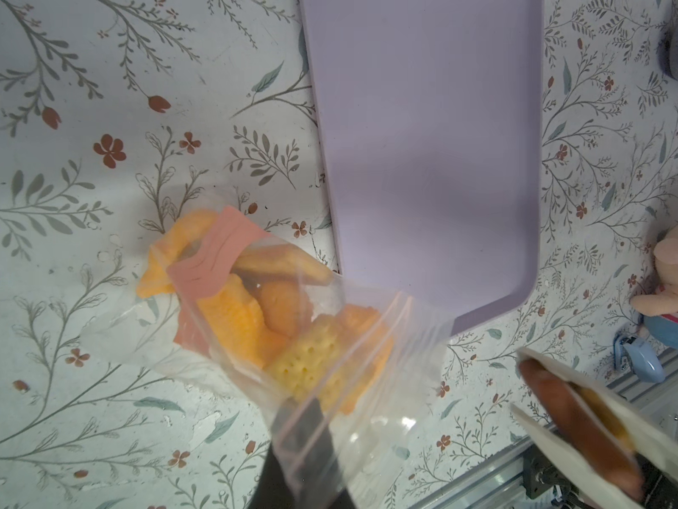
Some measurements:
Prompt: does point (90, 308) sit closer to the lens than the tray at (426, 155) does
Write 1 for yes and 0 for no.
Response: 1

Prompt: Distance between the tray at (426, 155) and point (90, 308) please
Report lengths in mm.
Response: 263 millimetres.

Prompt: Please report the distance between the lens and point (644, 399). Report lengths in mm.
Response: 476 millimetres.

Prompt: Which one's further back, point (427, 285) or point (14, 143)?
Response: Point (427, 285).

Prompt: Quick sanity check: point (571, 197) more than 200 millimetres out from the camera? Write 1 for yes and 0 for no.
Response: 1

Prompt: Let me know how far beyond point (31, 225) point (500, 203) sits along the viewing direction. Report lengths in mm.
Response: 144 millimetres.

